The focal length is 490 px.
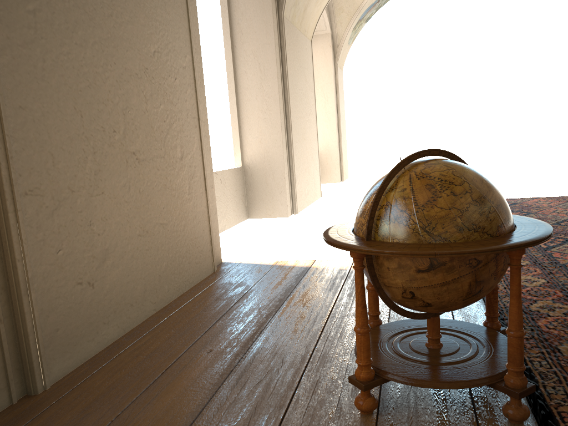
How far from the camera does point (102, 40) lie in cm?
415

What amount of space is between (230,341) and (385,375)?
5.21ft

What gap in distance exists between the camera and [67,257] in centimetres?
364

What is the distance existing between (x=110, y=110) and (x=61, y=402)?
237cm

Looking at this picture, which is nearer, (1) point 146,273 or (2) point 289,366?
(2) point 289,366

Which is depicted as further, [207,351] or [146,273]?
[146,273]

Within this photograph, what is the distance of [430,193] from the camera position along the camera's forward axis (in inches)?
100

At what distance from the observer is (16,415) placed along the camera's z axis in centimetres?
305

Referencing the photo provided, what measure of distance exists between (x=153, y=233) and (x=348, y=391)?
104 inches

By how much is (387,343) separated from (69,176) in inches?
102

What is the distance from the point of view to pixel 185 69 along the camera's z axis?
5.67 m

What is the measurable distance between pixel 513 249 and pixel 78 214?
3.04 m

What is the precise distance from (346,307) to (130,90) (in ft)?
9.29

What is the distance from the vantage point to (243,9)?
993cm

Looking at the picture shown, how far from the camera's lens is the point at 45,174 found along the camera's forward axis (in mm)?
3444

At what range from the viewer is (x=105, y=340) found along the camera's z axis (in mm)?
4044

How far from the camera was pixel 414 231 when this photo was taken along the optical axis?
2.53 meters

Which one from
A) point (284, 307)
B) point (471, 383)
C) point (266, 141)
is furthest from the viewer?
point (266, 141)

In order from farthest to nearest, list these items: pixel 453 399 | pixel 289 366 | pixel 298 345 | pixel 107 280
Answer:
pixel 107 280 → pixel 298 345 → pixel 289 366 → pixel 453 399

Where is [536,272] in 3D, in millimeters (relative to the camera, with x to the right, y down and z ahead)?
(2626, 512, 5112)

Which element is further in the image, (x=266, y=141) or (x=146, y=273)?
(x=266, y=141)

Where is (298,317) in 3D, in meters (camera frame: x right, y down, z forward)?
(0.13, 0.84, 4.41)

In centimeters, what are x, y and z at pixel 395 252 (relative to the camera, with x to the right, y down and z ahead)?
(54, 14, 239)
